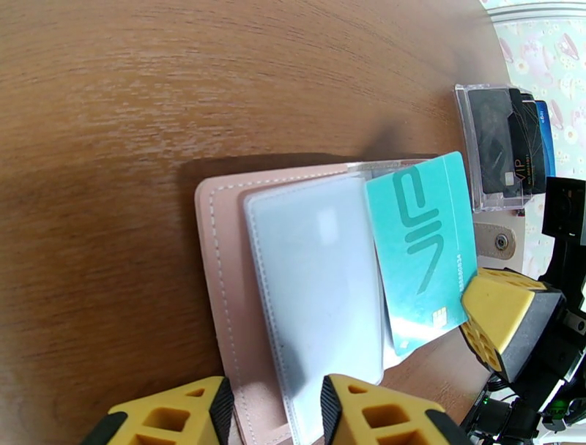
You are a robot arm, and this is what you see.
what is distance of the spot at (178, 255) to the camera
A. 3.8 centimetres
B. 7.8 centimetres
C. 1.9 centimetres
B
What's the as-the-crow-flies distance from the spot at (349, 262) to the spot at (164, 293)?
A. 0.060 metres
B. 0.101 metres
A
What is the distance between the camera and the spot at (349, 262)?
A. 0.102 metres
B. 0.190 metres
A
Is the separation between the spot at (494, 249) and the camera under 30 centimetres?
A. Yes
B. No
A
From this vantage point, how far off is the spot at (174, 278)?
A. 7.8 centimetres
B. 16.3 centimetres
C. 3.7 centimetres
A
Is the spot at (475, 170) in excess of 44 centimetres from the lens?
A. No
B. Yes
A
